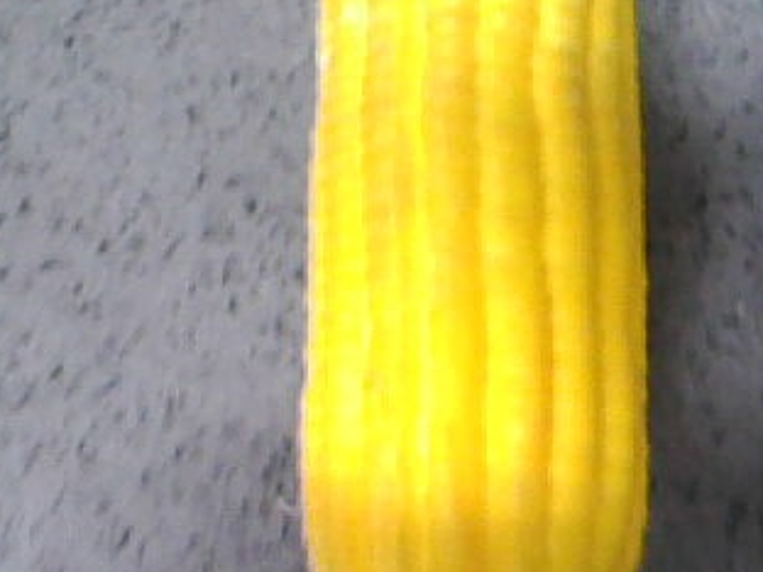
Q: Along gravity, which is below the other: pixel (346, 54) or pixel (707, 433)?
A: It's pixel (707, 433).
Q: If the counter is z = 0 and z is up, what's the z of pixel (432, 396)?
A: Its height is 4.4 centimeters.
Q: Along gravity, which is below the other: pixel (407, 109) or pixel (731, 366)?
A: It's pixel (731, 366).
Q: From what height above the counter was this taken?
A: The camera is at 20.4 centimeters.
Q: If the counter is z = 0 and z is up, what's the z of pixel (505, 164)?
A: It's 4.6 centimeters up.
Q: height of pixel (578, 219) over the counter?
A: It's 4.4 centimeters up.
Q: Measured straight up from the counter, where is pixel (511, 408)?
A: Its height is 4.5 centimeters.
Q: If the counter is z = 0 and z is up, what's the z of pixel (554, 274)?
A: Its height is 4.4 centimeters.
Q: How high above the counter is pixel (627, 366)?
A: It's 3.9 centimeters up.
